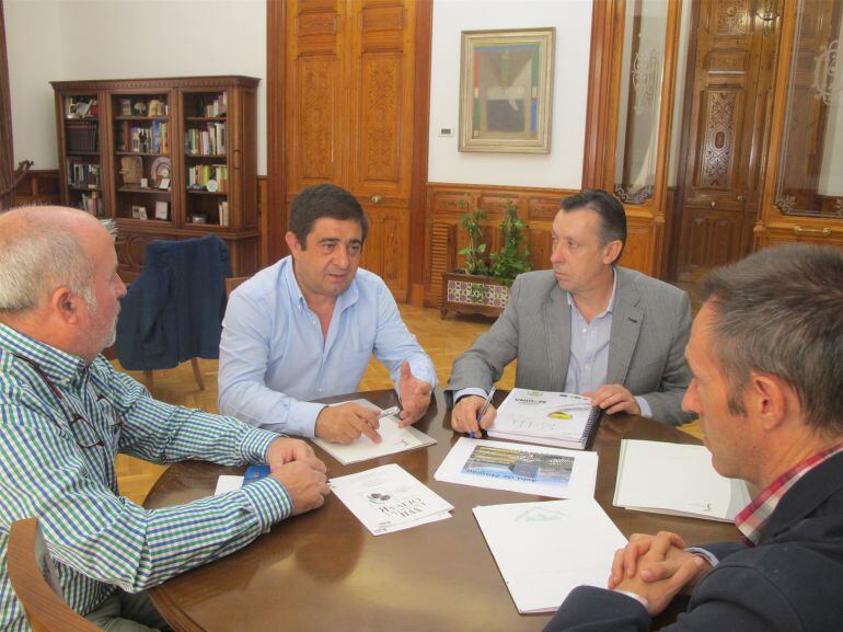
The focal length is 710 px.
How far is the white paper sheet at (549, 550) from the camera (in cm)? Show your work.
Opposite edges: (486, 541), (626, 541)
Real size ≈ 24.0 cm
Size in pixels = 626 - 486 = 140 px
Depth = focal length × real size / size in pixels = 710 × 24.0 / 140 = 121.7 cm
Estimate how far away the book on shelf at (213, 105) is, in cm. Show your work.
Opposite edges: (219, 93), (218, 117)
Real size ≈ 24.0 cm
Size in pixels = √((219 - 218)² + (117 - 93)²) = 24 px
Depth = focal length × real size / size in pixels = 710 × 24.0 / 24 = 710.0 cm
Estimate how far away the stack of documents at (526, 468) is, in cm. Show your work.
Opposite edges: (441, 461), (596, 478)
Real size ≈ 33.8 cm
Size in pixels = √((596 - 441)² + (478 - 461)²) = 156 px
Depth = focal length × real size / size in pixels = 710 × 33.8 / 156 = 153.8 cm
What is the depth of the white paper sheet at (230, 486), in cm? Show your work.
Opposite edges: (215, 485), (242, 485)
Real size ≈ 5.5 cm
Size in pixels = 242 - 215 = 27 px
Depth = focal length × real size / size in pixels = 710 × 5.5 / 27 = 144.6 cm
